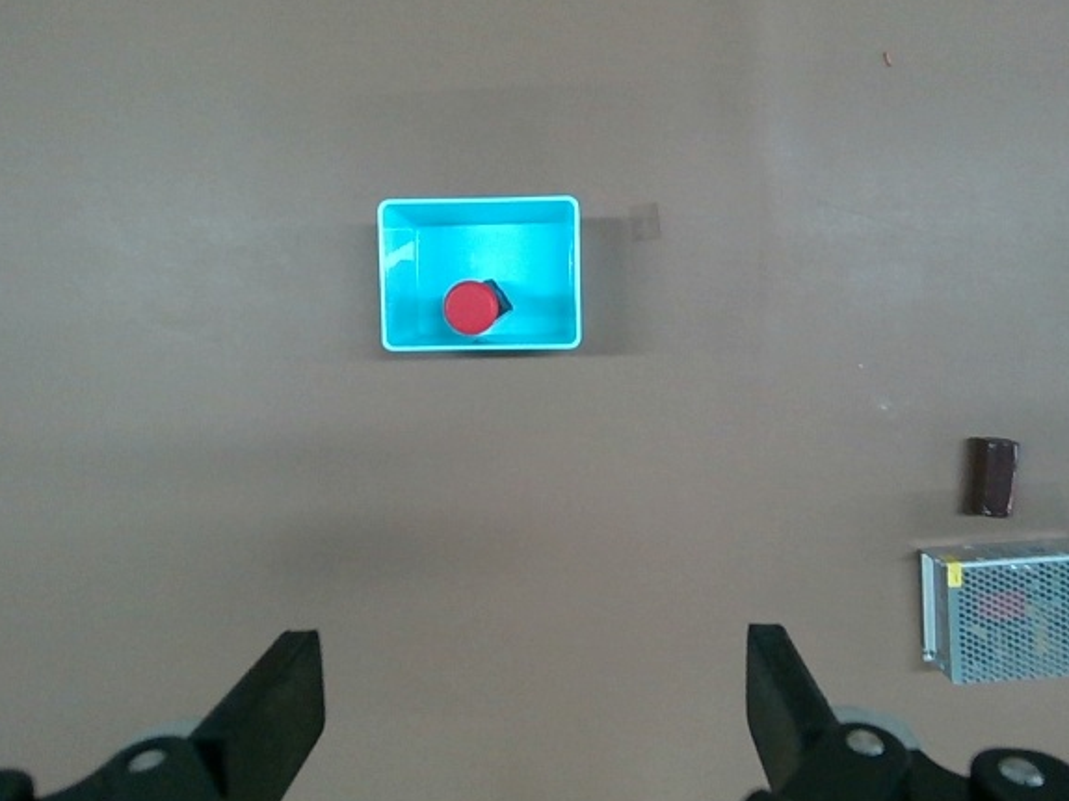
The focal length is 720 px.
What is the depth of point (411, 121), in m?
0.58
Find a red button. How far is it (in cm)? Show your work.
Position in the image: (473, 303)
Edge pixels: (445, 308), (499, 308)
Span in the image = 499 - 445 = 54 px
Real span ≈ 3.8 cm
Depth = focal length · real span / span in the image = 720 · 3.8 / 54 = 50.7 cm
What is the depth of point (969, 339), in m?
0.58
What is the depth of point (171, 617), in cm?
60.8
